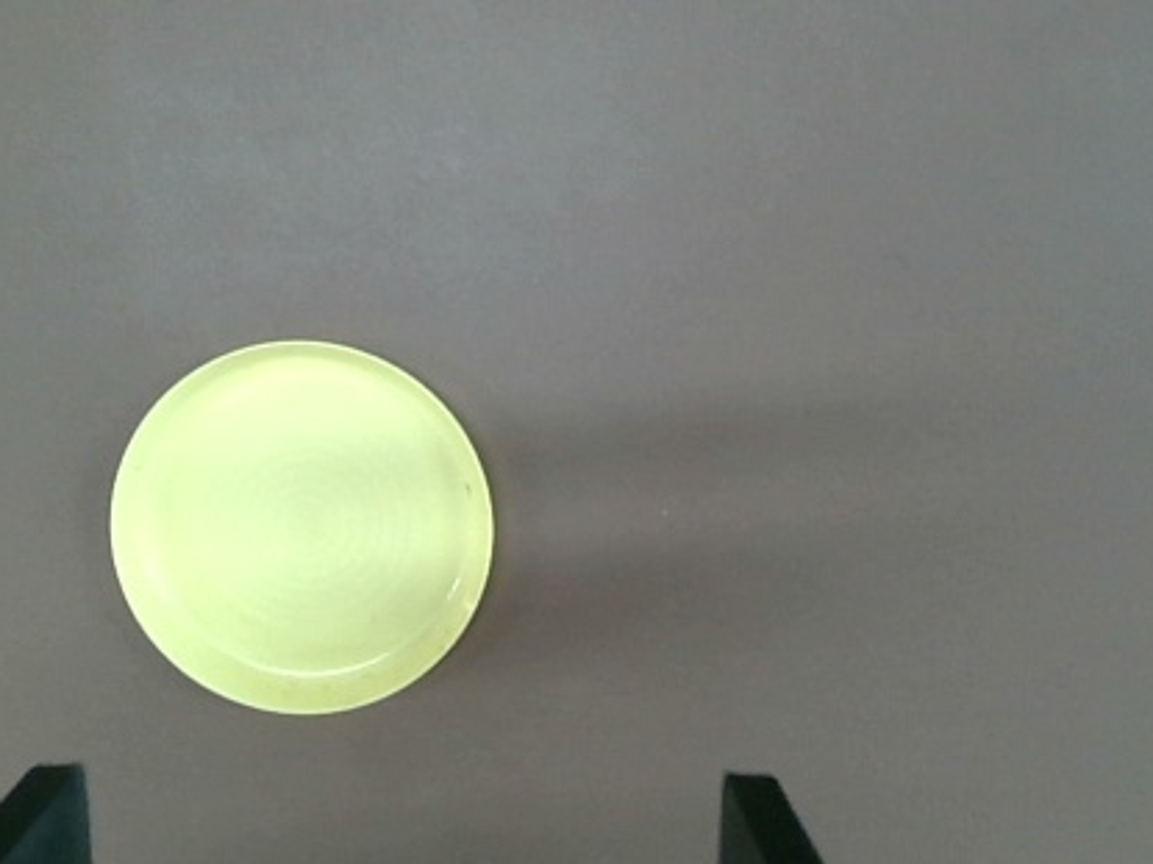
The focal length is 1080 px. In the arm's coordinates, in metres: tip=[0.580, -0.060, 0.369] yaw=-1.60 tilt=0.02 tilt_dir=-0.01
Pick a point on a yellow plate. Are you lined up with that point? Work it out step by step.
Yellow plate: pixel (301, 495)
Where the gripper would land: (456, 457)
Error right in the image: about -0.077 m
Error up in the image: about -0.019 m
Image right, in the arm's axes = (cos(yaw), sin(yaw)) = (cos(-1.60), sin(-1.60)) = (-0.029, -1.000)
Image up, in the arm's axes = (-sin(yaw), cos(yaw)) = (1.000, -0.029)
Move = error right * image right + error up * image up = -0.077 * (-0.029, -1.000) + (-0.019) * (1.000, -0.029) = (-0.017, 0.078) m
Goal = tip + move = (0.580, -0.060) + (-0.017, 0.078) = (0.563, 0.018) m
Length of the move = sqrt((-0.017)^2 + 0.078^2) = 0.080 m
Lined up (within 0.02 m)? 0.080 >= 0.02, so no
